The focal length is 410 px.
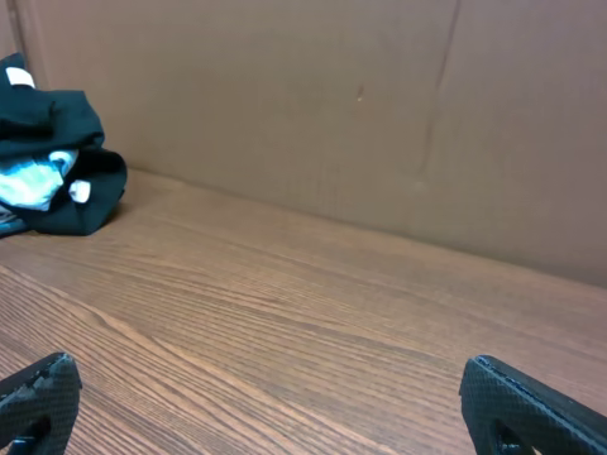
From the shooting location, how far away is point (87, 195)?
1.876 feet

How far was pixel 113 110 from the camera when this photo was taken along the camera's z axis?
804 millimetres

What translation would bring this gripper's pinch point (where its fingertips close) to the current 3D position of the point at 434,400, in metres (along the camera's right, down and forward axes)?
(0.116, 0.109, 0.256)

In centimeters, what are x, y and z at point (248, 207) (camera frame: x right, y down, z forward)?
(-9.6, -3.4, 70.4)

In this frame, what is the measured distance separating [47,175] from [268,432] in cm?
45.1

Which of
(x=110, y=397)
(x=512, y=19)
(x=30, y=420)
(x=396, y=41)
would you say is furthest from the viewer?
(x=396, y=41)

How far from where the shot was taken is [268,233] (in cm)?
61.5

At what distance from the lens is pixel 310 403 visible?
33.2cm

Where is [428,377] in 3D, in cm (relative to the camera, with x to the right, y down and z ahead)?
(11.0, 13.3, 37.5)

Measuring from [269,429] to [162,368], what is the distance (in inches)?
4.33

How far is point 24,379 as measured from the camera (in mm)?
72

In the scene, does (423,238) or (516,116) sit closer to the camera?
(516,116)

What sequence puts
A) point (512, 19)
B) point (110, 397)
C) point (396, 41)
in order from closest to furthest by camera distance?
point (110, 397)
point (512, 19)
point (396, 41)

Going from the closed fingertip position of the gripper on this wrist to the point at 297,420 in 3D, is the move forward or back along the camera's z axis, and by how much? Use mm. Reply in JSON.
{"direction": "forward", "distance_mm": 221}

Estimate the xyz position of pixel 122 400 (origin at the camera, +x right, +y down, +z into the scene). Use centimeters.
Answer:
(-14.4, 13.7, 31.3)

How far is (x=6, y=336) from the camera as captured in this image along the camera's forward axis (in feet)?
1.179

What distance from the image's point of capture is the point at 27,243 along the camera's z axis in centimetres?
52.2

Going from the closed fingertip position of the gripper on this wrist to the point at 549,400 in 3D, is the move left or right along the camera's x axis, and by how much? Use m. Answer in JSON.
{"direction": "right", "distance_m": 0.050}

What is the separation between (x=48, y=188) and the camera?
1.718 feet

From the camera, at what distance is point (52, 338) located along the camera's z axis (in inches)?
14.36

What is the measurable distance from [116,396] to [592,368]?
0.430m

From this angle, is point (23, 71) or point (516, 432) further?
point (23, 71)

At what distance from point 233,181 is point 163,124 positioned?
178mm

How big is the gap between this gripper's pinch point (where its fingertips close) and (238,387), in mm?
267

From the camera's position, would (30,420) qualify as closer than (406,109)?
Yes

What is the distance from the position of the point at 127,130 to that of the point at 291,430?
708mm

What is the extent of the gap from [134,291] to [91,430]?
183 mm
